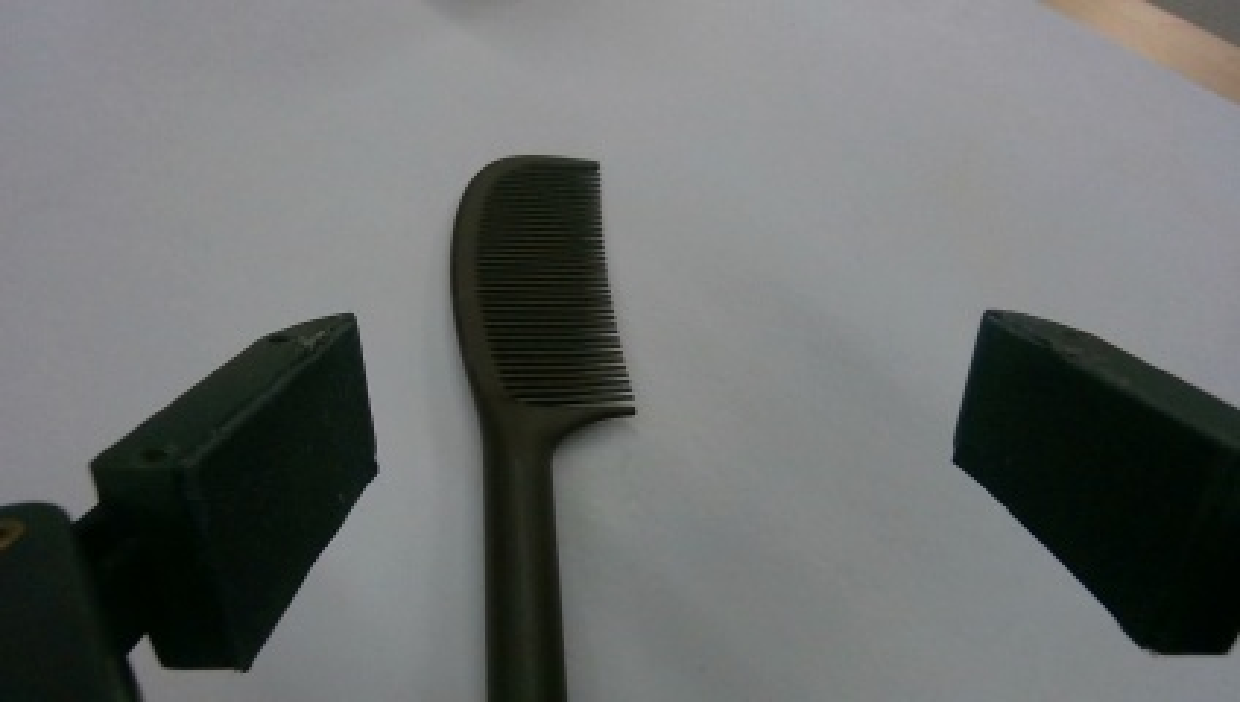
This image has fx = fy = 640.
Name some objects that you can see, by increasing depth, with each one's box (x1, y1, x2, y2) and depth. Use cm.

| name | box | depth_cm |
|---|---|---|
| black comb | [956, 310, 1240, 652] | 8.6 |
| black comb | [453, 155, 635, 702] | 20.2 |

